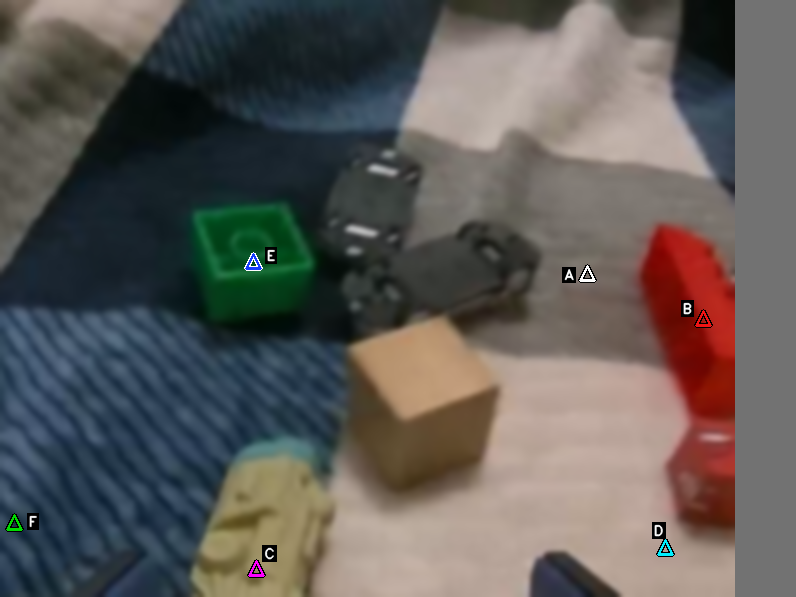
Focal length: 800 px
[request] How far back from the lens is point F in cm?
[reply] 17.9 centimeters
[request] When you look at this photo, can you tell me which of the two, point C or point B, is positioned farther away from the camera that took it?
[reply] point B
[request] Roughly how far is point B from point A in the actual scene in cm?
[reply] 6.0 centimeters
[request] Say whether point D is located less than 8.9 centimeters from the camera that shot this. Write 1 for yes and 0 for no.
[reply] 0
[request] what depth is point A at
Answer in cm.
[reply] 28.7 centimeters
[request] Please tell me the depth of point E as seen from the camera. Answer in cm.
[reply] 24.7 centimeters
